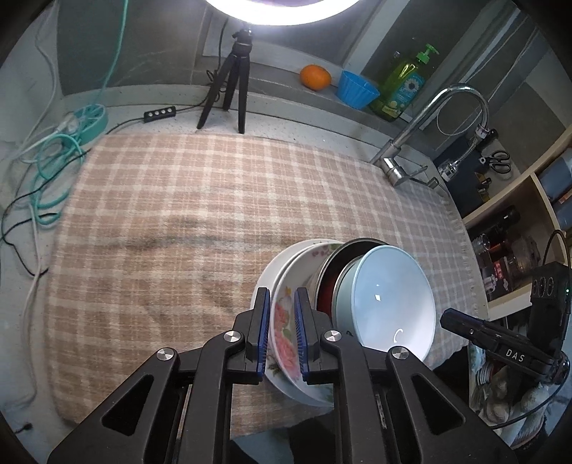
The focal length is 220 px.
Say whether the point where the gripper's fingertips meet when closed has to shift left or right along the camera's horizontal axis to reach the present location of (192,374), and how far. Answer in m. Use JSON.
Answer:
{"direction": "left", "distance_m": 0.031}

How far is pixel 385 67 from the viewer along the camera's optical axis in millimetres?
452

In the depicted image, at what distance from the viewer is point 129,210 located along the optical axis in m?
0.225

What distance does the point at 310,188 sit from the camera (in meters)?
0.344

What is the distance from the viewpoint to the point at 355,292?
15.3cm

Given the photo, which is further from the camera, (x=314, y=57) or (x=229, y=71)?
(x=314, y=57)

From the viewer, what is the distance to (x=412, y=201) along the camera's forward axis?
45.8cm

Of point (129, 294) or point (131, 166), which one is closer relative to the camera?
point (129, 294)

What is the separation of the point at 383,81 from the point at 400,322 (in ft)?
2.191

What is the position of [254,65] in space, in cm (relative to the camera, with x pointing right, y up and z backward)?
(-6.8, 42.3, -41.7)

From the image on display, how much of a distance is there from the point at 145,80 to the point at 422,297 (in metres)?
0.598

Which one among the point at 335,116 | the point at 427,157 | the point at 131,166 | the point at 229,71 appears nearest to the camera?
the point at 131,166

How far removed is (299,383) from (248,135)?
0.424m

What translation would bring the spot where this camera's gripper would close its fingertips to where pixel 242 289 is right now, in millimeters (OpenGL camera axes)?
(-44, -25, -108)

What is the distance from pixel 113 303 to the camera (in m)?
0.177

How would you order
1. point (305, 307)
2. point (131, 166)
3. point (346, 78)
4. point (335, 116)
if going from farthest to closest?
point (335, 116), point (346, 78), point (131, 166), point (305, 307)

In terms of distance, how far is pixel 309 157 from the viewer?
15.19 inches

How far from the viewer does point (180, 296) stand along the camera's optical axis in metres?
0.211

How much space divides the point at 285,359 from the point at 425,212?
49.0 centimetres

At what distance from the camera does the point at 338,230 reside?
32.2cm

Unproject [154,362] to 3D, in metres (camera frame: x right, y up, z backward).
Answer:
(-0.044, -0.044, -0.058)

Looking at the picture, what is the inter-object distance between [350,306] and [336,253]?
0.049 meters

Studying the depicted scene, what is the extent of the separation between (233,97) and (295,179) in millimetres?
256

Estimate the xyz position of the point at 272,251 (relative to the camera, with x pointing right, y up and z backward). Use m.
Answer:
(-0.012, -0.019, -0.273)

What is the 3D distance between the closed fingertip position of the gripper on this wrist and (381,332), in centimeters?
9.6

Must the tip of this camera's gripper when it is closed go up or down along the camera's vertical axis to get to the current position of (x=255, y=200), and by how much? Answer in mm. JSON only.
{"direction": "up", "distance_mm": 85}

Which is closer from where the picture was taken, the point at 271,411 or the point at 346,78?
the point at 271,411
